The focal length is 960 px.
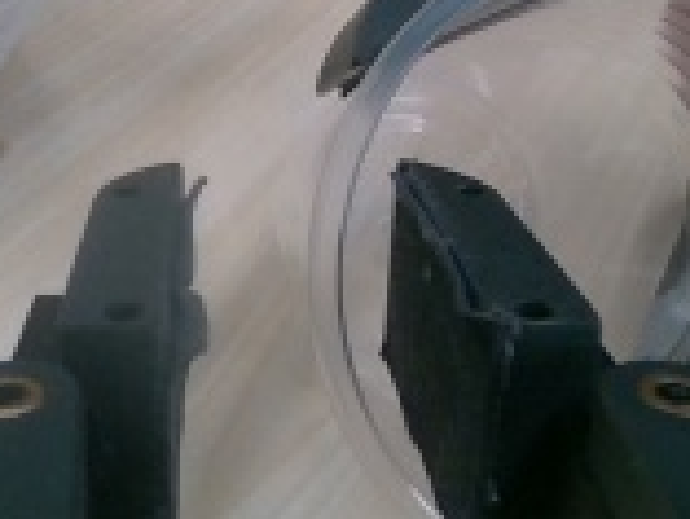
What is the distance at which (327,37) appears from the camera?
25.9 centimetres

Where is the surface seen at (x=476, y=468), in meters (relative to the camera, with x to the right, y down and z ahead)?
(0.010, 0.017, 0.081)

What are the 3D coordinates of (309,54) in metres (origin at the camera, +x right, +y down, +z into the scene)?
(-0.010, -0.054, 0.252)

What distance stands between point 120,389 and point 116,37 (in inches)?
6.07

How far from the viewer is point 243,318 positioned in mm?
206

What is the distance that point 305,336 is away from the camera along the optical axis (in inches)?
8.41

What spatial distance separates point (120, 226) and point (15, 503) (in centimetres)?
3.8

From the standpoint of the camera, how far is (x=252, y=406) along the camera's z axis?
0.651ft

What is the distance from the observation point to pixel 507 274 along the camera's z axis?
8.3 centimetres

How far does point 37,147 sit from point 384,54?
0.356 feet

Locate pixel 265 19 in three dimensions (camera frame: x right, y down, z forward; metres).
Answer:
(-0.021, -0.063, 0.247)

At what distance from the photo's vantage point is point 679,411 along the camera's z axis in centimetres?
7.3

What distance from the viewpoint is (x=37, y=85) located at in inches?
7.66

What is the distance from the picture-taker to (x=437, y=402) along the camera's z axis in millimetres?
91

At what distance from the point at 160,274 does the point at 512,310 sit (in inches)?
1.18

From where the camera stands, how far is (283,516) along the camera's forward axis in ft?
0.632

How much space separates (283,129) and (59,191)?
0.215ft
